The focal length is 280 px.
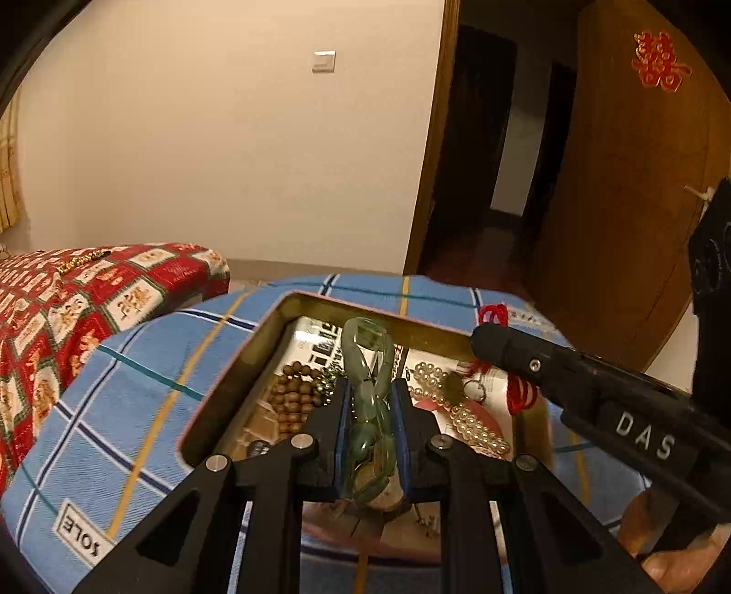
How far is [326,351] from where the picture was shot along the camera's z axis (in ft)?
0.701

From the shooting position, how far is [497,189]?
95.19 inches

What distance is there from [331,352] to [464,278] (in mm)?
1516

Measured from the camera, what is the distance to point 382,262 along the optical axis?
1.300 meters

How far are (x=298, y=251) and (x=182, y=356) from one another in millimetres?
1139

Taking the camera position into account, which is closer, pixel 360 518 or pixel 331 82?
pixel 360 518

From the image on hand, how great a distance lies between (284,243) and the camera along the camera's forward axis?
124.0cm

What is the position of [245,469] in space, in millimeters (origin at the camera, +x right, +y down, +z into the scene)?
(-37, 46, 69)

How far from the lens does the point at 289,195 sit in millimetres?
1091

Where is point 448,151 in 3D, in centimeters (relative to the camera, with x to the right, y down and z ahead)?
(73.6, -150.1, 218.8)

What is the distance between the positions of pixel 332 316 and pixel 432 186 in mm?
1040

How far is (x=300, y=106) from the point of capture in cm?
84.8

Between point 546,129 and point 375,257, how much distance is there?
94.21 inches

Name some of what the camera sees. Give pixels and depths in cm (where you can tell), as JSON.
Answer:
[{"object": "blue checked cloth", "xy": [137, 375], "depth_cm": 16.4}, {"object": "pearl strand", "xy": [462, 411]}, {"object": "red patterned cover", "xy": [68, 293]}, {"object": "wooden door", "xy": [630, 183]}, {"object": "open pink tin box", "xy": [242, 365], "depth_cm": 16.2}, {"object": "red cord", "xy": [495, 314]}]

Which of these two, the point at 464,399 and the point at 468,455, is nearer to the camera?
the point at 468,455

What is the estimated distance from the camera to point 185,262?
37.1 centimetres

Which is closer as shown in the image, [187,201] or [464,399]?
[464,399]

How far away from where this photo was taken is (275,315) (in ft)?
0.625
